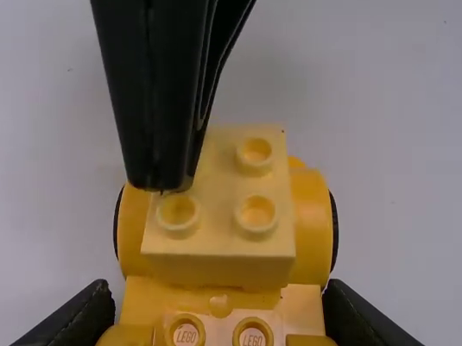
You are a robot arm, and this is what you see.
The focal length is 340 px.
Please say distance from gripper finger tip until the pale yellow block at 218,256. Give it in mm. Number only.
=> 27
